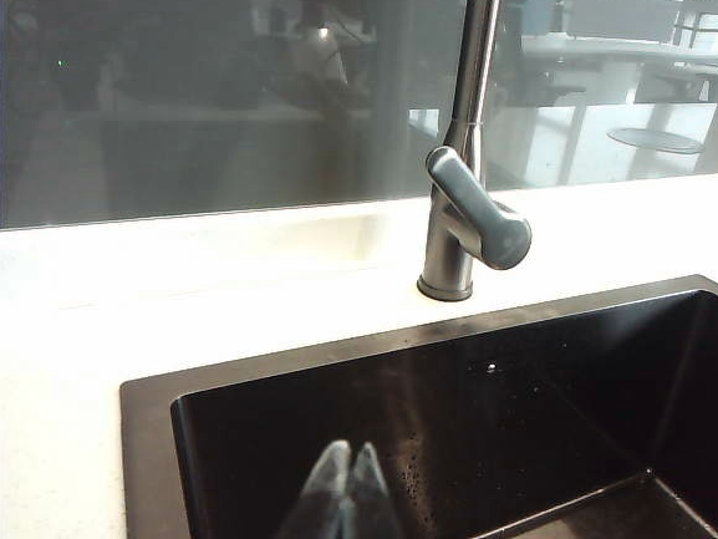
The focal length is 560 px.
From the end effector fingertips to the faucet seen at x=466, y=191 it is 27 centimeters.
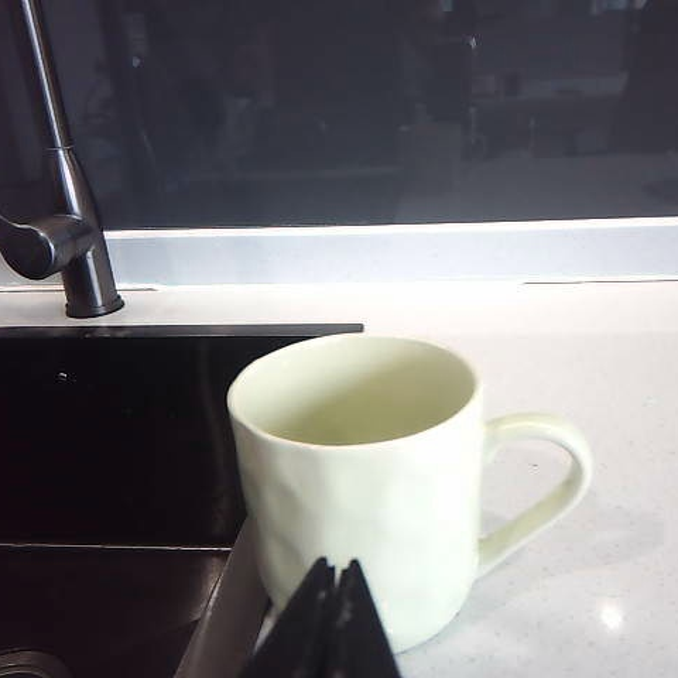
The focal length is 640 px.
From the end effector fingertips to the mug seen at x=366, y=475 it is 10 centimeters.
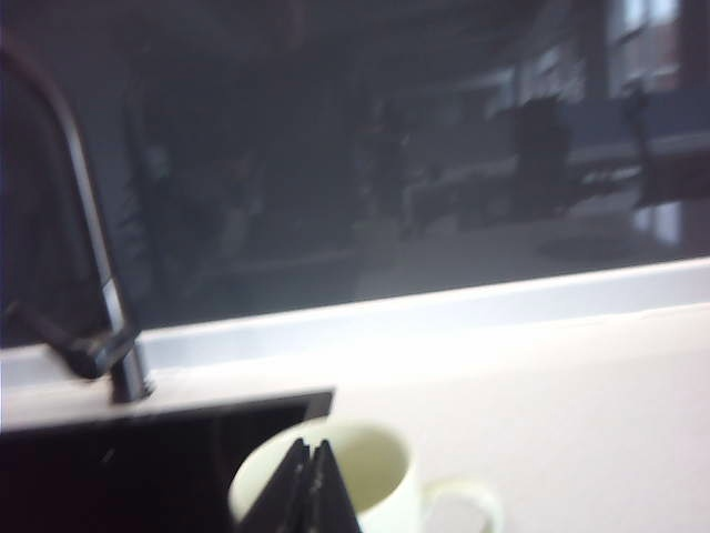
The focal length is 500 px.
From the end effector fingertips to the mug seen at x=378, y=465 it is 19 centimeters.
